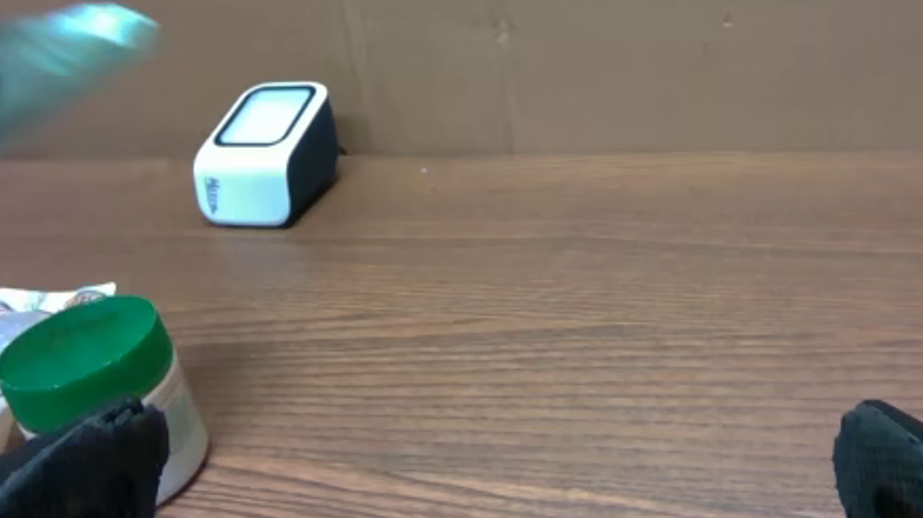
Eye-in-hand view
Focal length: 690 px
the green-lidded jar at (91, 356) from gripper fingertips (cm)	27.4
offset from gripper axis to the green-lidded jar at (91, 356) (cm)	left: 18.4 / down: 12.0
